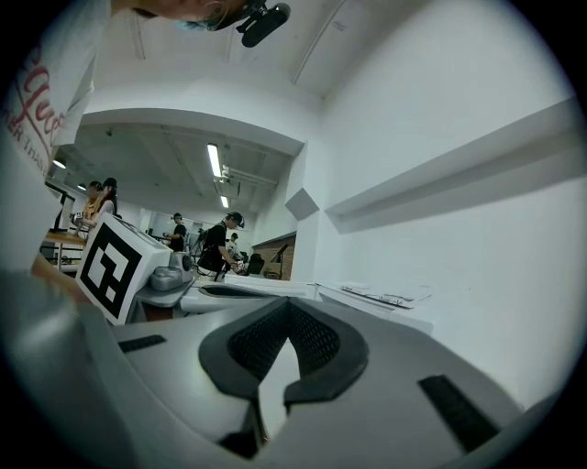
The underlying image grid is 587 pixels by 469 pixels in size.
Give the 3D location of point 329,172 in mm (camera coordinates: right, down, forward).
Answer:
(284, -455, 1001)

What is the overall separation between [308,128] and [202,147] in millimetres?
3096

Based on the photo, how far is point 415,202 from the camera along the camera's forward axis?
51.4 centimetres

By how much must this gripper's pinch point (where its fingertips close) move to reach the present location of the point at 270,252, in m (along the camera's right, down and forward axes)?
(-0.486, 0.396, 2.883)

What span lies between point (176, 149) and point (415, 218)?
16.096 ft

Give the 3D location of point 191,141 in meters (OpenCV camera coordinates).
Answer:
(-2.472, -2.208, 2.588)

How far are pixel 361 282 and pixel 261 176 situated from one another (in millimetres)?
3551

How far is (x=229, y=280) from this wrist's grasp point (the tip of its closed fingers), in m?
0.411

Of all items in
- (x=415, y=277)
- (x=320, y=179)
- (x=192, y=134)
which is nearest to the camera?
(x=415, y=277)

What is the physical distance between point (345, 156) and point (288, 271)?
1382 millimetres

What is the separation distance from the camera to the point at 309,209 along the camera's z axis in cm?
108.8

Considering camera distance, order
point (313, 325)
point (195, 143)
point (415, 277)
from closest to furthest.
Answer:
point (313, 325), point (415, 277), point (195, 143)

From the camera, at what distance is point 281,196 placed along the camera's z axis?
2.617 m

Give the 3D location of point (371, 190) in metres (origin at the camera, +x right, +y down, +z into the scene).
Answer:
(0.394, -0.206, 0.631)

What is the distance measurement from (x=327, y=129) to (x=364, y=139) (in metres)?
0.654

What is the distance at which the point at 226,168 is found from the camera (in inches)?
110.15

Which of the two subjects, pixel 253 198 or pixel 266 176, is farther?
pixel 253 198

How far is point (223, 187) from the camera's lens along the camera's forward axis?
3.897 meters

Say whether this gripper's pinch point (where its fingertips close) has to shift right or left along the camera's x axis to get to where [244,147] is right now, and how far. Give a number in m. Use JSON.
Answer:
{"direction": "left", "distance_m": 1.040}

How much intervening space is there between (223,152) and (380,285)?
11.995 feet

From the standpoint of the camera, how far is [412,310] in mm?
225

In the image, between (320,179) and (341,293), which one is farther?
(320,179)

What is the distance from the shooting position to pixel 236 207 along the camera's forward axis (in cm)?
534.3

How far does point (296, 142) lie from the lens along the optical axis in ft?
3.776

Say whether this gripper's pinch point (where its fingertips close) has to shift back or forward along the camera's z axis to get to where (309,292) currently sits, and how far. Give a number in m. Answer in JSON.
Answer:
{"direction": "forward", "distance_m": 0.424}

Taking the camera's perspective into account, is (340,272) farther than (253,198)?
No

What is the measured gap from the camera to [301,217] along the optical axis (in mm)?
1262
